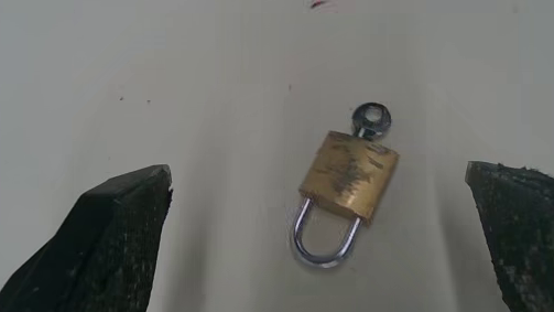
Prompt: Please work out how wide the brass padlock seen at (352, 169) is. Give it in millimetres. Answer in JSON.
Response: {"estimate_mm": 22}

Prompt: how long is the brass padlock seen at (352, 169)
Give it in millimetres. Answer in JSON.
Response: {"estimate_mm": 56}

